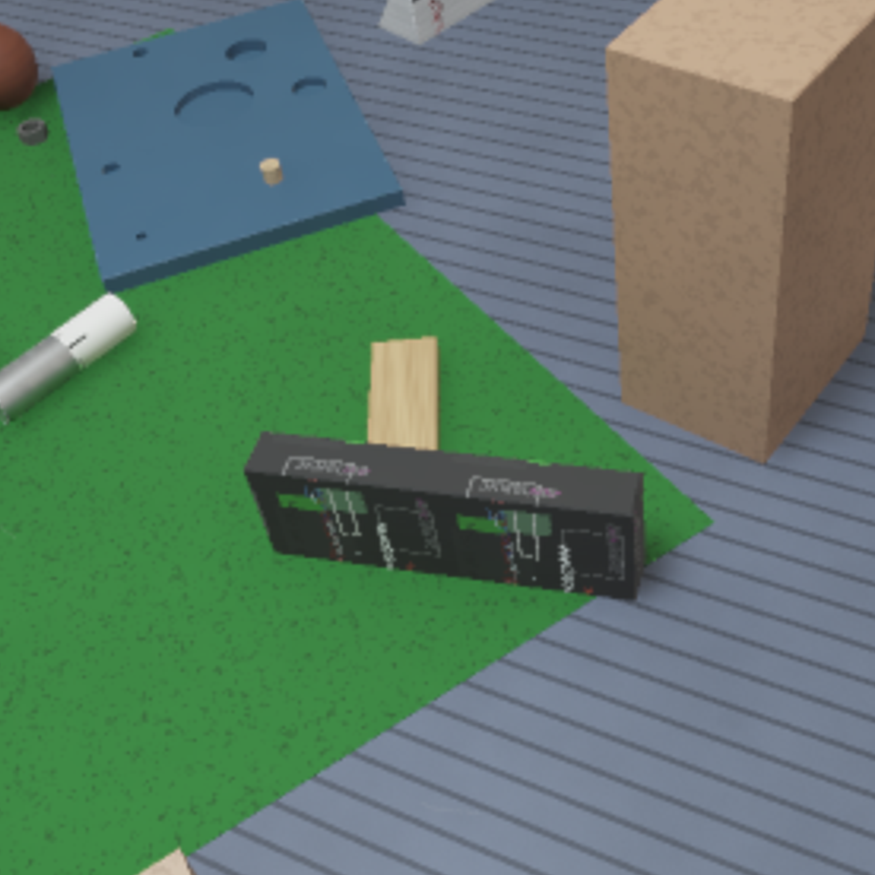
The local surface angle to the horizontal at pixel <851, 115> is 90°.
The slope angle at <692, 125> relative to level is 90°.
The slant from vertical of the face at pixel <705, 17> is 90°.
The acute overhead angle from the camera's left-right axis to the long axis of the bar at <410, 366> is 90°.
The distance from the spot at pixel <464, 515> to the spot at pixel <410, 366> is 105mm.
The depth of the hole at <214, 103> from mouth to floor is 5mm.
